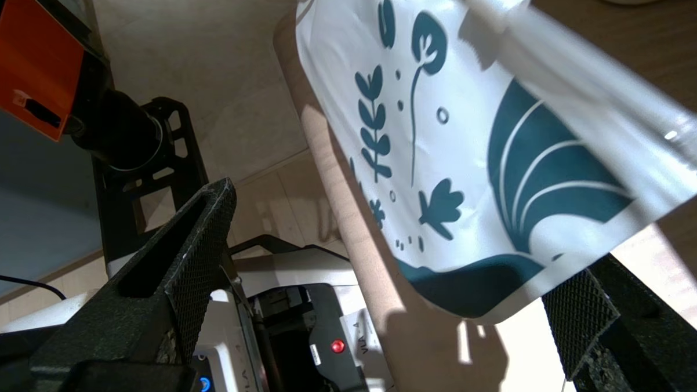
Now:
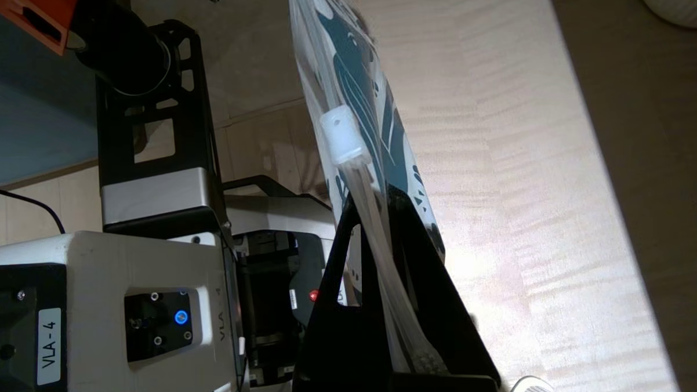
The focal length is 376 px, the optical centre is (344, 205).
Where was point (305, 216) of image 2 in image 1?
[314, 266]
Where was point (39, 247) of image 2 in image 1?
[51, 312]
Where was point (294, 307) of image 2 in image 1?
[318, 362]
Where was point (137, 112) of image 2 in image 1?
[134, 186]
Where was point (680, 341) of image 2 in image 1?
out of view
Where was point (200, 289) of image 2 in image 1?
[220, 347]
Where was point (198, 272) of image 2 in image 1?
[214, 330]
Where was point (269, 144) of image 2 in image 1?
[266, 206]
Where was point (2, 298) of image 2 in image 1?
[17, 366]
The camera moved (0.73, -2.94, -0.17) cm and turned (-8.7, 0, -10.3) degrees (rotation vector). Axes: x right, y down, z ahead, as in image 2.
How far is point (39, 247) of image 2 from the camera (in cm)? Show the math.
In image 1: (51, 312)
Lens distortion: small
Without the rotation = (51, 312) rotated by (8.7, 0, 10.3) degrees = (48, 200)
Shift in y = 200 - 247 = -47 px
Pixels from centre = 200 - 205 = -5 px
Depth = (focal length * move down - pixels from centre * move ahead) / shift = (376 * (-2.94) - (-5) * (-0.17)) / (-47) = (-1105.44 - 0.85) / (-47) = -1106.29 / (-47) = 23.5 cm
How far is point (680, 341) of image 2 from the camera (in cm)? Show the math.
In image 1: out of view, so can't triangulate
Depth by eye: about 24.7 cm
